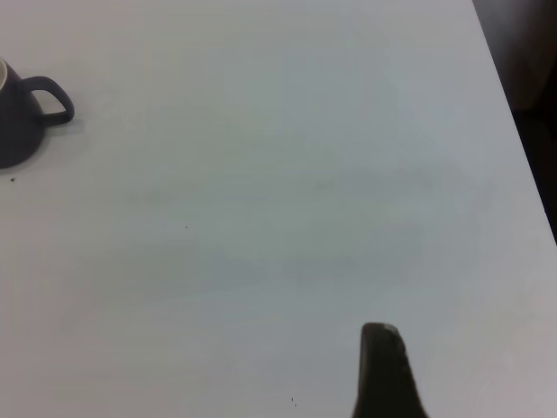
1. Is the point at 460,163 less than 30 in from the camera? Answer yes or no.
yes
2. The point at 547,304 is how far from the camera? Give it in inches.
19.0 in
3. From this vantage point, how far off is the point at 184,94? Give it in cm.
60.9 cm
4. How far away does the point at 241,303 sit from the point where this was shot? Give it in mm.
489 mm
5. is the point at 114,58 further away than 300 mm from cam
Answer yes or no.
yes
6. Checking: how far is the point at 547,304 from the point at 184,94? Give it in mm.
418 mm
